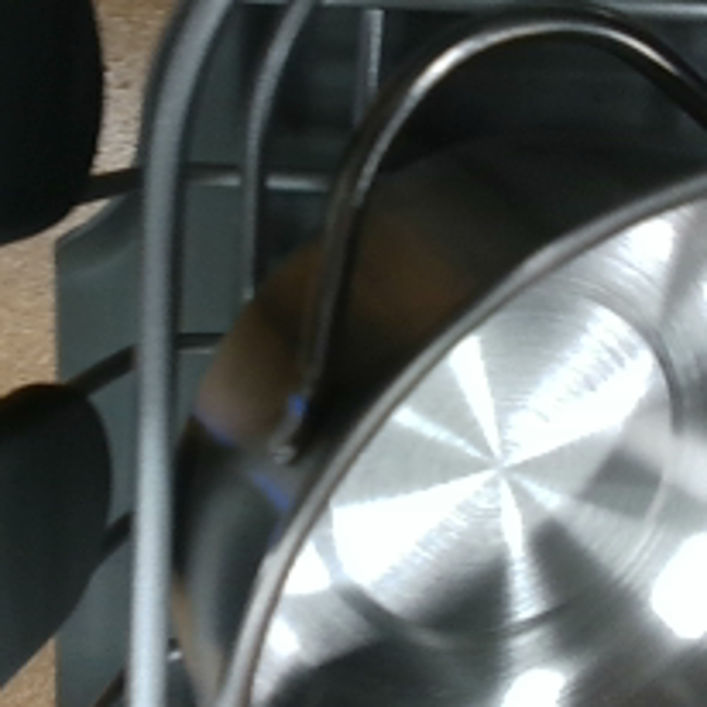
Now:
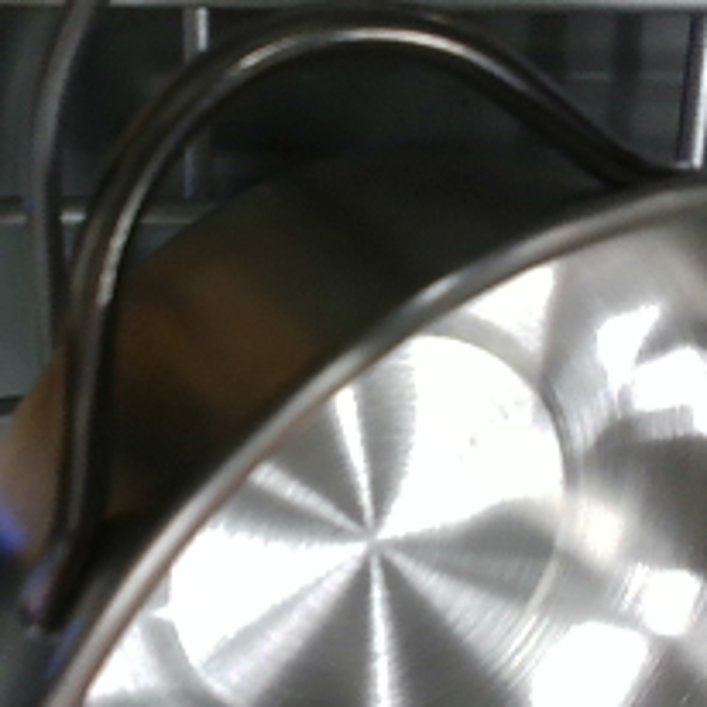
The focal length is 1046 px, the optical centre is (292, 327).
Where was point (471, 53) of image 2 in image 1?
[637, 43]
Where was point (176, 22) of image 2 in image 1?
[354, 21]
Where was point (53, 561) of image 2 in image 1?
[299, 414]
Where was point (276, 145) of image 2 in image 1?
[424, 132]
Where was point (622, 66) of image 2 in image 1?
out of view
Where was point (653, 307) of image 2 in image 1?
out of view
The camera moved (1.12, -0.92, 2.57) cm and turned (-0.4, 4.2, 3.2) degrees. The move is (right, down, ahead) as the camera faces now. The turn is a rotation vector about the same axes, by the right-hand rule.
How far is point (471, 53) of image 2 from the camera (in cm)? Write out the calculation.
Match in image 1: (637, 43)
Lens distortion: small
Without the rotation = (637, 43) rotated by (0.4, -4.2, -3.2) degrees = (538, 25)
Shift in x = 538 - 471 = 67 px
Pixels from centre = 538 - 292 = 246 px
Depth = (focal length * move right - pixels from centre * move ahead) / shift = (1046 * 1.12 - 246 * 2.57) / 67 = (1171.52 - 632.22) / 67 = 539.3 / 67 = 8.0 cm
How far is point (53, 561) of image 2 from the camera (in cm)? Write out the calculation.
Match in image 1: (299, 414)
Lens distortion: small
Without the rotation = (299, 414) rotated by (0.4, -4.2, -3.2) degrees = (227, 408)
Shift in x = 227 - 53 = 174 px
Pixels from centre = 227 - 292 = -65 px
Depth = (focal length * move right - pixels from centre * move ahead) / shift = (1046 * 1.12 - (-65) * 2.57) / 174 = (1171.52 - (-167.05)) / 174 = 1338.57 / 174 = 7.7 cm
